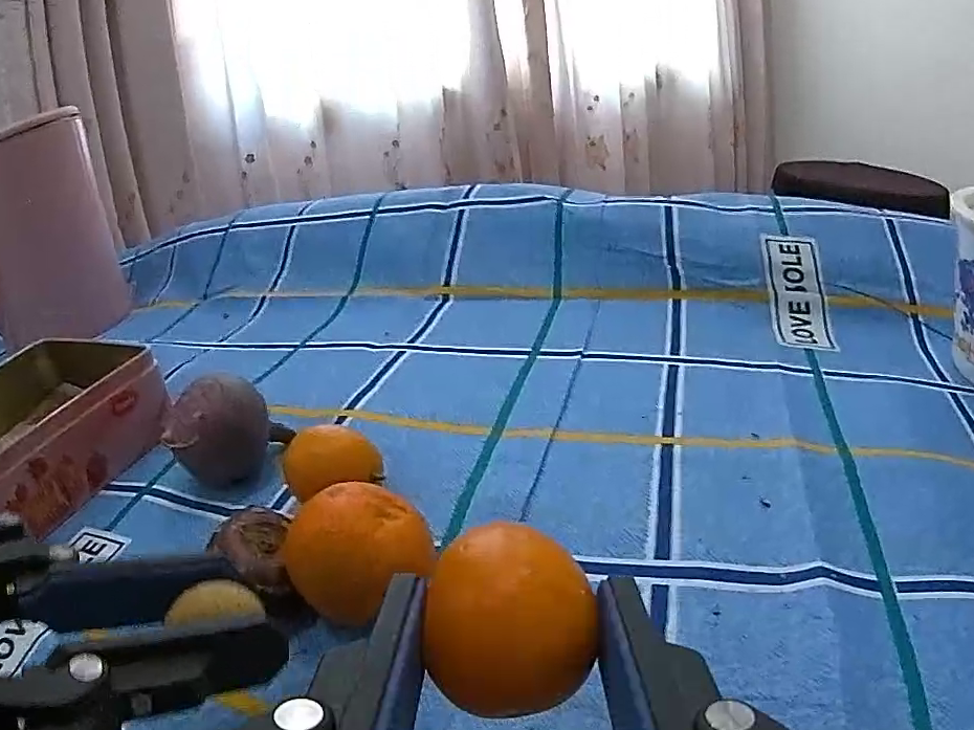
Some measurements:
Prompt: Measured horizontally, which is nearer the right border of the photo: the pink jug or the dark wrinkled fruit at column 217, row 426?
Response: the dark wrinkled fruit

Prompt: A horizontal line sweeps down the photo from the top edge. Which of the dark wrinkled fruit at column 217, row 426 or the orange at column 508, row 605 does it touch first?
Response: the dark wrinkled fruit

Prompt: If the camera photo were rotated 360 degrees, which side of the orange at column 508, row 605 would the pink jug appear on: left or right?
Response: left

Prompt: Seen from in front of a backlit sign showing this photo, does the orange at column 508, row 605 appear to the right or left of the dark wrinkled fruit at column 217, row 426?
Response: right

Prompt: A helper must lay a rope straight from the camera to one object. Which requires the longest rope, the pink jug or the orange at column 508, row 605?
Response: the pink jug

